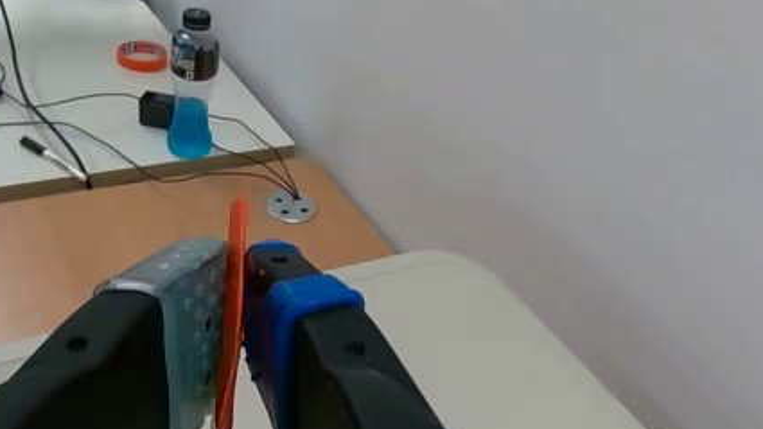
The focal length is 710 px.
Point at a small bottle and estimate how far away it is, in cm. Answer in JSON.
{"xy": [192, 43], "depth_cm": 95.8}
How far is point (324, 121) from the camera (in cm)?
109.3
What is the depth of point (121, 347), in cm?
9.0
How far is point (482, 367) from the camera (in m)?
0.551
